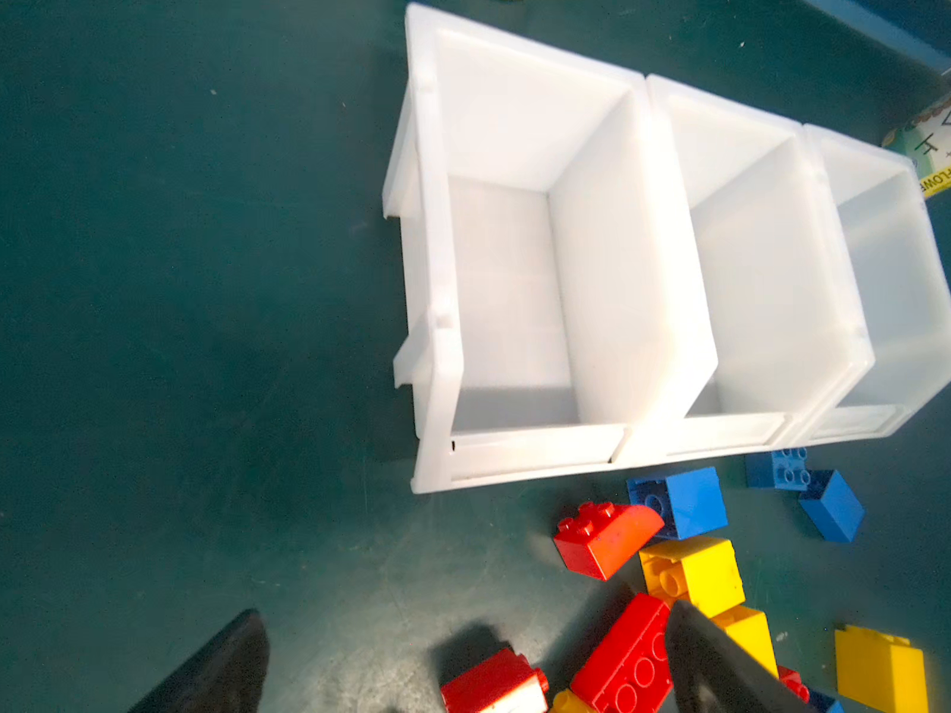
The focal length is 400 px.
Suppose someone exchanges the positions of the blue brick at <832, 506> and the small red studded plastic brick at <598, 540>; where would the small red studded plastic brick at <598, 540> sit relative to the blue brick at <832, 506> in the photo, left or right?
right
Told to pick the object farther left in the photo, which should the robot choose: the small red studded plastic brick at <598, 540> or the blue brick at <832, 506>?
the small red studded plastic brick
Which way does the yellow lego at <879, 662> travel if it's shoved inward, toward the photo's middle, left or right?
left
